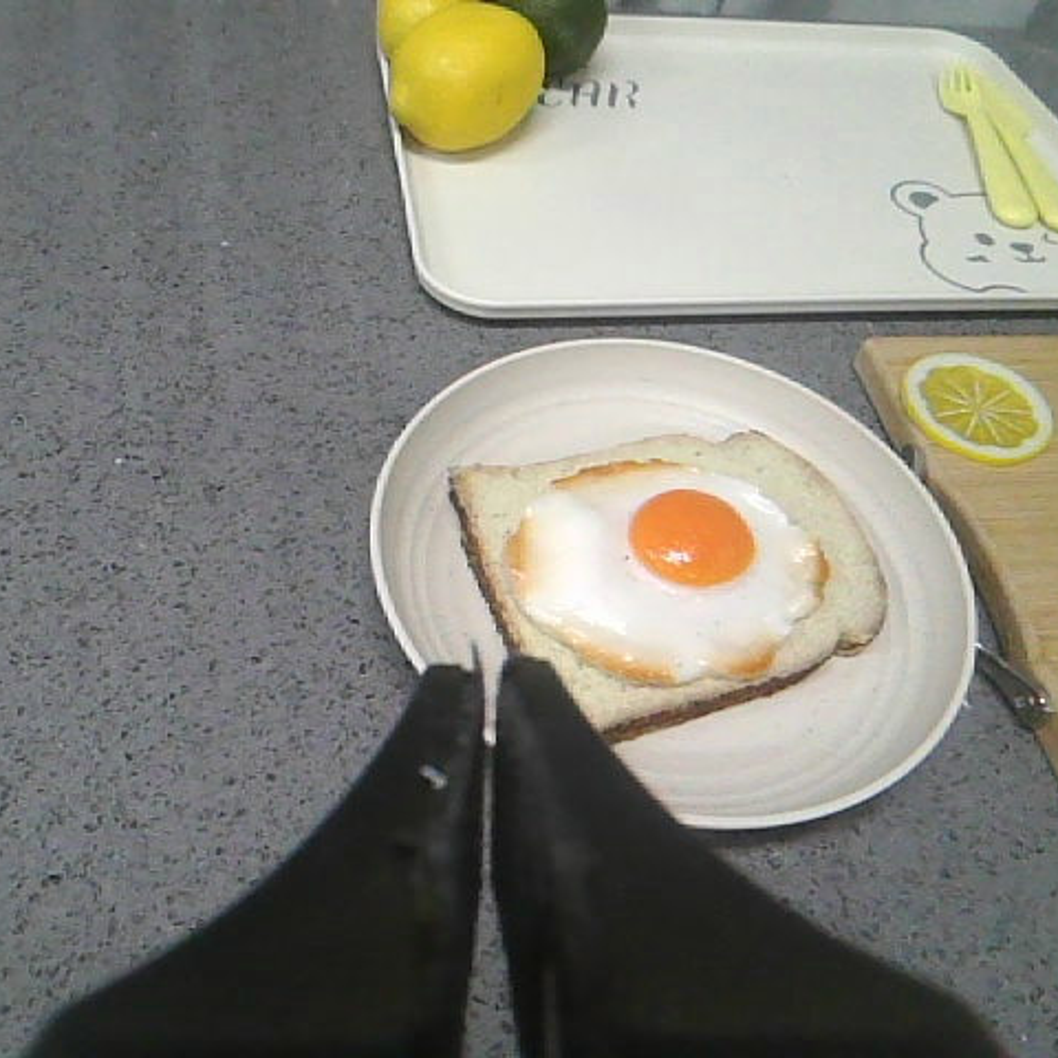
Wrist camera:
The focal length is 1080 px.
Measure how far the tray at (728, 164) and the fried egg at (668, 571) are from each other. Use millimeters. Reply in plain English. The real-world distance between the tray at (728, 164) and the fried egg at (668, 571) is approximately 294 mm.
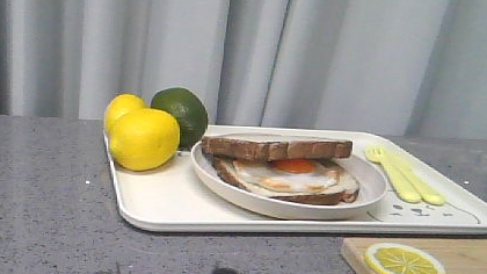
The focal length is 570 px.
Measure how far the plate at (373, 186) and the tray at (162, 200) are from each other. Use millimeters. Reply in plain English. The real-world distance between the plate at (373, 186) and the tray at (162, 200) is approximately 218 mm.
